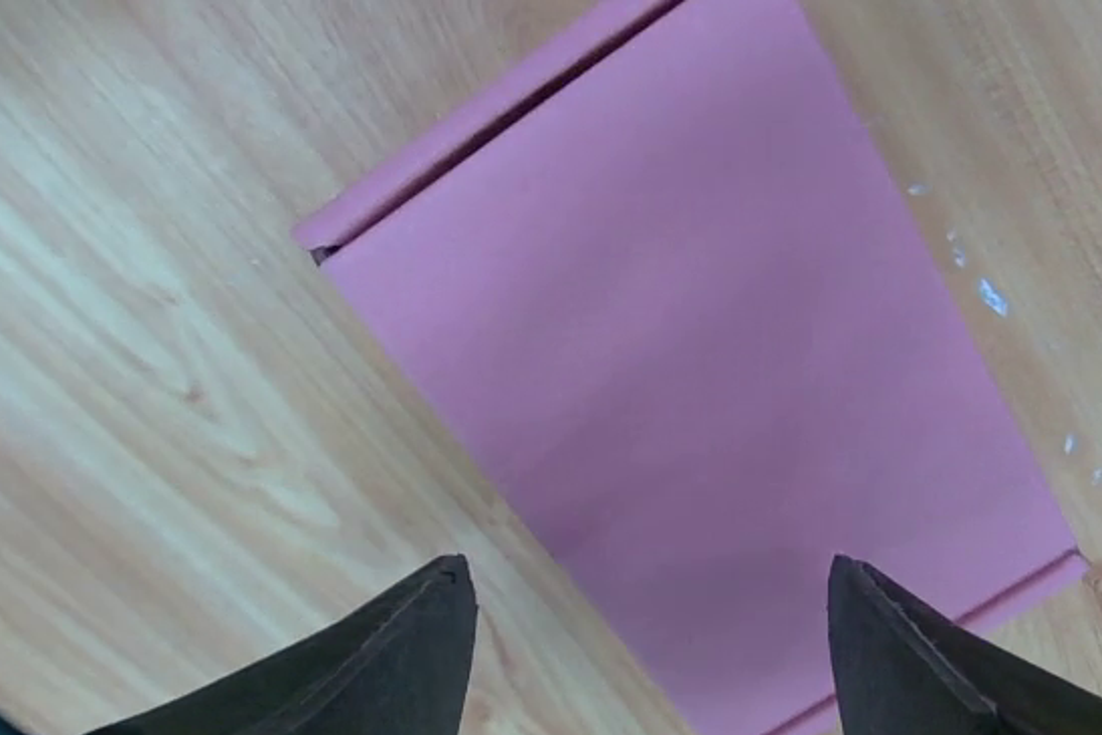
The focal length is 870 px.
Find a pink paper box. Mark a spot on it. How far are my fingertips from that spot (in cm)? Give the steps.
Where the fingertips would meet: at (615, 583), depth ≈ 14.9 cm
Pink paper box: at (631, 266), depth ≈ 13.1 cm
Ahead = object depth - fingertip depth = 13.1 - 14.9 = -1.8 cm
Right of the fingertips ≈ 0.3 cm
Down from the fingertips ≈ -5.0 cm
Straight-line distance = sqrt(ahead^2 + right^2 + down^2) = sqrt((-1.8)^2 + 0.3^2 + (-5.0)^2) = 5.3 cm
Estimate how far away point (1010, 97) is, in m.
0.155
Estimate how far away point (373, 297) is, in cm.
12.8
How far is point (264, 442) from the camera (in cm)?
16.3
